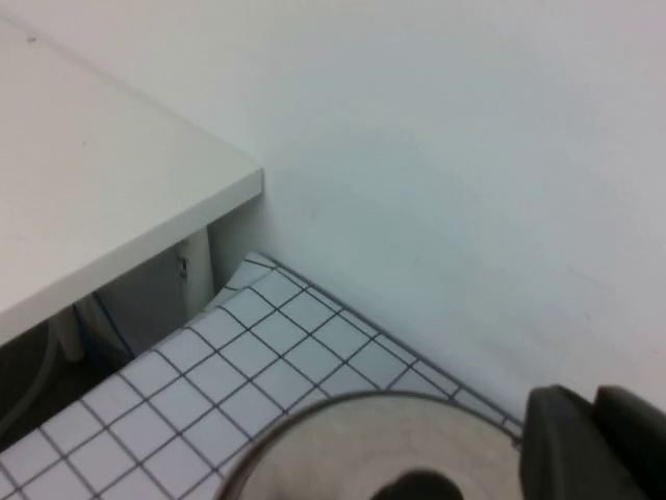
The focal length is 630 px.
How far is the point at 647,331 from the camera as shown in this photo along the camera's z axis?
459 millimetres

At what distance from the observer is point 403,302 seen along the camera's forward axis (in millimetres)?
623

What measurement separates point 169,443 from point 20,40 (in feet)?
2.018

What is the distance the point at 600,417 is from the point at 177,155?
2.065 feet

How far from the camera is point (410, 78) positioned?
0.484 m

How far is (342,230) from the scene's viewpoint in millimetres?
631

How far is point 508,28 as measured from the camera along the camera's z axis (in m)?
0.411

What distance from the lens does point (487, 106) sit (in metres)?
0.452

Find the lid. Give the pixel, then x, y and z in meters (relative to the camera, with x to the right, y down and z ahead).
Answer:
(343, 449), at (0.009, 0.130, 0.444)

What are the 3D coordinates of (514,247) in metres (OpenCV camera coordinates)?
(0.145, -0.013, 0.499)

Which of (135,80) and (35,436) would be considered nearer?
(35,436)

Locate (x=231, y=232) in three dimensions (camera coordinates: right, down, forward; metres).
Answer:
(-0.123, -0.038, 0.780)

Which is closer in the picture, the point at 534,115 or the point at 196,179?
the point at 534,115

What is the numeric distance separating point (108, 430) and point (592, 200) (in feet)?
1.383

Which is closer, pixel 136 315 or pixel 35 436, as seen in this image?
pixel 35 436

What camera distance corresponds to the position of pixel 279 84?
0.588m

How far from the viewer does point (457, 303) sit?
573 millimetres

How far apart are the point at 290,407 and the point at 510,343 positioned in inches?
7.91
